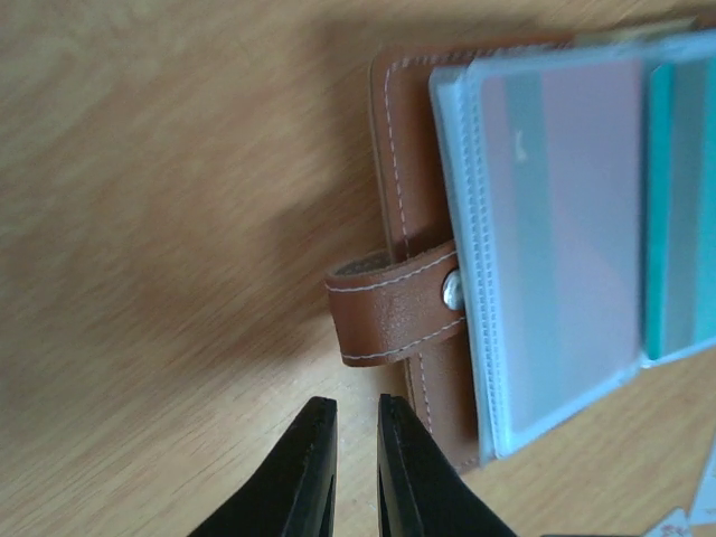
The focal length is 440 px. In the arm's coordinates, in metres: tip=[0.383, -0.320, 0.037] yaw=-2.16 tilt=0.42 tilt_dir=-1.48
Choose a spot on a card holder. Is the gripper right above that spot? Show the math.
Card holder: pixel (394, 168)
Spot straight below the gripper: (330, 377)
Error right in the image ≈ 0.009 m
Error up in the image ≈ 0.054 m
Image right, in the arm's axes = (cos(yaw), sin(yaw)) = (cos(-2.16), sin(-2.16)) = (-0.556, -0.831)
Image up, in the arm's axes = (-sin(yaw), cos(yaw)) = (0.831, -0.556)
Move = error right · image right + error up · image up = 0.009 · (-0.556, -0.831) + 0.054 · (0.831, -0.556) = (0.040, -0.038) m
Goal = tip + move = (0.383, -0.320) + (0.040, -0.038) = (0.423, -0.358) m
Distance to move = √(0.040² + (-0.038)²) = 0.055 m
Lined up (within 0.02 m)? 0.055 ≥ 0.02, so no
